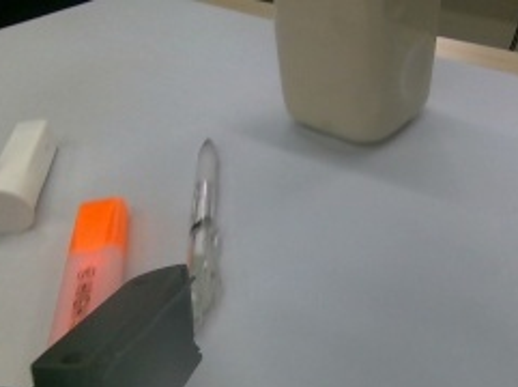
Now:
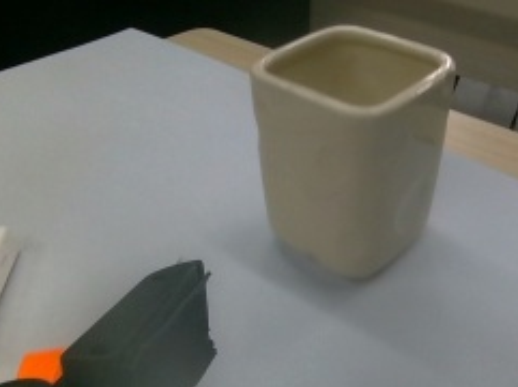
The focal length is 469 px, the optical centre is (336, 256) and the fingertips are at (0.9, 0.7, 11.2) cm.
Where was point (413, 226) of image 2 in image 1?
[417, 95]
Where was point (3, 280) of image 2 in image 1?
[48, 162]
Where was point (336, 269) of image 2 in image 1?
[348, 136]
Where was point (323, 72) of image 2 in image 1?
out of view
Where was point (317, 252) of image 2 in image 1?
[331, 120]
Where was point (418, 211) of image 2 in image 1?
[419, 81]
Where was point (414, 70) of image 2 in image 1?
out of view
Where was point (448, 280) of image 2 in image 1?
[452, 146]
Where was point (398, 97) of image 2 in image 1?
out of view
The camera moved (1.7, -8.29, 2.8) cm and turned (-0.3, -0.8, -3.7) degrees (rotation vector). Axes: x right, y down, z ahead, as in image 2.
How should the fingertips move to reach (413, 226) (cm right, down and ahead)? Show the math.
In image 1: (417, 95)
Lens distortion: small
With the camera's turn undone = (417, 95) rotated by (0.3, 0.8, 3.7) degrees = (434, 98)
Shift in y = 98 - 226 = -128 px
Pixels from centre = 98 - 256 = -158 px
Depth = (focal length × move down - pixels from centre × move ahead) / shift = (469 × (-8.29) - (-158) × 2.8) / (-128) = (-3888.01 - (-442.4)) / (-128) = -3445.61 / (-128) = 26.9 cm
Right of the camera = (x - centre x) × depth / focal length = (413 - 336) × 26.9 / 469 = 4.4 cm
Down from the camera = (y - centre y) × depth / focal length = (226 - 256) × 26.9 / 469 = -1.7 cm
Offset = (right, down, depth) - fingertips = (4.4, -1.7, 26.9) - (0.9, 0.7, 11.2) = (3.5, -2.4, 15.7) cm
Is that point where the fingertips would close? no
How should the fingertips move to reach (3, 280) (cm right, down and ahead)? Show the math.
In image 1: (48, 162)
Lens distortion: small
With the camera's turn undone = (48, 162) rotated by (0.3, 0.8, 3.7) degrees = (63, 142)
Shift in y = 142 - 280 = -138 px
Pixels from centre = 142 - 256 = -114 px
Depth = (focal length × move down - pixels from centre × move ahead) / shift = (469 × (-8.29) - (-114) × 2.8) / (-138) = (-3888.01 - (-319.2)) / (-138) = -3568.81 / (-138) = 25.9 cm
Right of the camera ≈ -18.6 cm
Down from the camera ≈ 1.3 cm
Offset = (right, down, depth) - fingertips = (-18.6, 1.3, 25.9) - (0.9, 0.7, 11.2) = (-19.5, 0.6, 14.7) cm
Is that point where the fingertips would close? no
